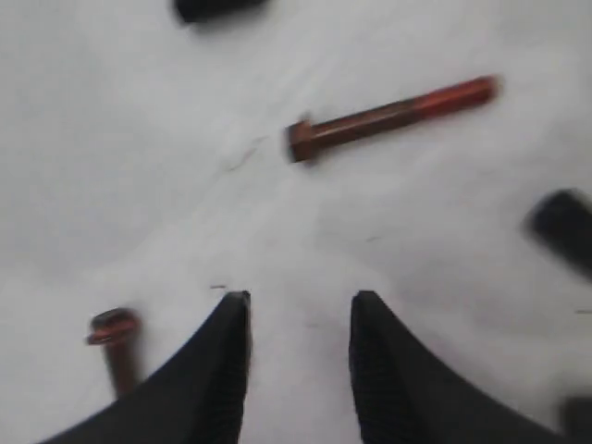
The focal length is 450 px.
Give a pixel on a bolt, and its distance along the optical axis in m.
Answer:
(388, 115), 0.182 m

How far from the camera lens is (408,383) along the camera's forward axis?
0.075 meters

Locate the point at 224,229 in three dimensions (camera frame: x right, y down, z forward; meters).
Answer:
(-0.034, 0.012, 0.209)

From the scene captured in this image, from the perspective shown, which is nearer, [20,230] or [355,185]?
[355,185]

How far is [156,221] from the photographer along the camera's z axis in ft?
0.703

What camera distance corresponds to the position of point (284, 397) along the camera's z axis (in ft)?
0.688

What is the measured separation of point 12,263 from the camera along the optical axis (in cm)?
22.8

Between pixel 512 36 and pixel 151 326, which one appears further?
pixel 151 326

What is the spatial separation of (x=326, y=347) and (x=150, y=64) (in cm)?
15.1

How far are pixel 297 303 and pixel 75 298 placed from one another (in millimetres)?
110

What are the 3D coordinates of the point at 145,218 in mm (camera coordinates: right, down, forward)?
(-72, 7, 215)

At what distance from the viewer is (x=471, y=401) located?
0.232ft

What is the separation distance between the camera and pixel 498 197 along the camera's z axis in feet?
0.618

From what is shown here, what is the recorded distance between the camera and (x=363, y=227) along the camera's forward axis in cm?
19.8

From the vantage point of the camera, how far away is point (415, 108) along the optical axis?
18.0cm

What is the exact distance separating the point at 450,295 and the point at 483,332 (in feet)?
0.067

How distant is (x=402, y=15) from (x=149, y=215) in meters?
0.143

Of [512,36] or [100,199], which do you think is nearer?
[512,36]
